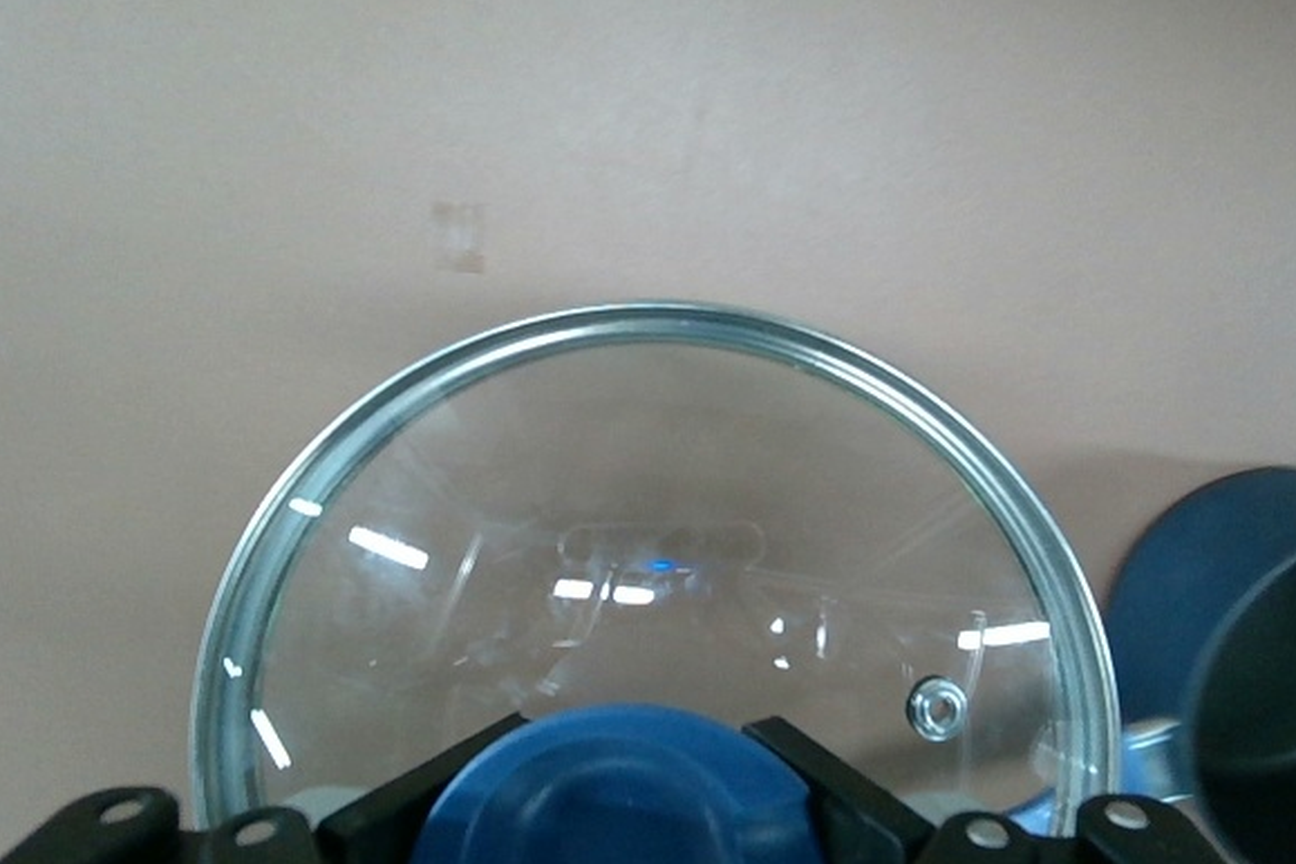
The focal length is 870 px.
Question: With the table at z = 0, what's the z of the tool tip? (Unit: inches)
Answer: The drop is 8.9 inches.

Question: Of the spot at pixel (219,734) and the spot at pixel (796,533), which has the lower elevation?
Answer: The spot at pixel (796,533) is lower.

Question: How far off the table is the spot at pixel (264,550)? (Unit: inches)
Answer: Its height is 8.7 inches.

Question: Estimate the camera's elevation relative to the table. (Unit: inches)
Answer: The camera is at 14.8 inches.

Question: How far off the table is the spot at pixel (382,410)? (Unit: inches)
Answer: Its height is 8.6 inches.

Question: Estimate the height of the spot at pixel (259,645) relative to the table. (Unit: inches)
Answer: It's 8.7 inches up.

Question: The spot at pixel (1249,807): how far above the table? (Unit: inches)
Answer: Its height is 1.4 inches.

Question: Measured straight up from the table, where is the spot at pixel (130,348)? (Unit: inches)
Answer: Its height is 0.0 inches.

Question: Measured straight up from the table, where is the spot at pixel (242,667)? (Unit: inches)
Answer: Its height is 8.8 inches.

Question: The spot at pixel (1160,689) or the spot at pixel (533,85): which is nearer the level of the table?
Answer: It's the spot at pixel (533,85).

